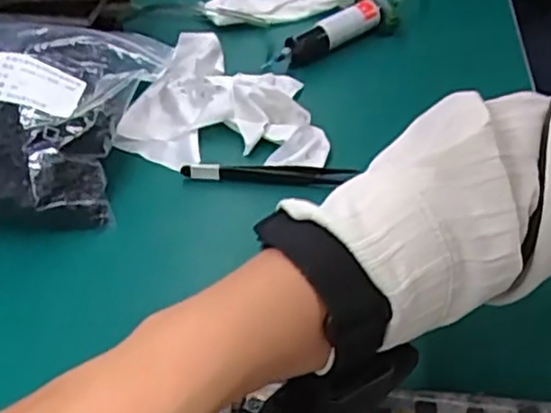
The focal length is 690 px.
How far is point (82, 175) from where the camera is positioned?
0.450 metres

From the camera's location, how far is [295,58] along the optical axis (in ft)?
1.931

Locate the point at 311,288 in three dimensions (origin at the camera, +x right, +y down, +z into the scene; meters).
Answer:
(0.014, 0.030, 0.259)

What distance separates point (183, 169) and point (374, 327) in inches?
9.54

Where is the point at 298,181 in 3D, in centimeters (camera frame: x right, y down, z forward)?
(1.6, -1.7, 46.8)

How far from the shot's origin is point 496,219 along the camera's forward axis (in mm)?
274

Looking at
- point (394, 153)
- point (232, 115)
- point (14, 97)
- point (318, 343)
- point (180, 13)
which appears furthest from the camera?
point (180, 13)

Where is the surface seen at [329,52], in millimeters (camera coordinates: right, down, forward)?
(48, -135, 603)

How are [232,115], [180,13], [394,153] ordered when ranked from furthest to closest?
[180,13] → [232,115] → [394,153]

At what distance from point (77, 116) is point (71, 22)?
91 mm

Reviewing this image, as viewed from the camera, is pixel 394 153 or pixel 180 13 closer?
pixel 394 153

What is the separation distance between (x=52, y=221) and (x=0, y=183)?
3.9 centimetres

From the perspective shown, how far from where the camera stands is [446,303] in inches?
11.15

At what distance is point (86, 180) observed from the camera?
452 mm

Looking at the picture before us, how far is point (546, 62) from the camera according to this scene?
879 mm

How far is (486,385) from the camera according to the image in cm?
33.5

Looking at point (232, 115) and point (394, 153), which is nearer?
point (394, 153)

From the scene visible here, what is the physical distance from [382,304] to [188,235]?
0.752 ft

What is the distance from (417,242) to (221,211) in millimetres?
220

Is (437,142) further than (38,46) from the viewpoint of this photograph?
No

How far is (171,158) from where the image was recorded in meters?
0.493

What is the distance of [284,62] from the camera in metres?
0.587

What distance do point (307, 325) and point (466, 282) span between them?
0.070m
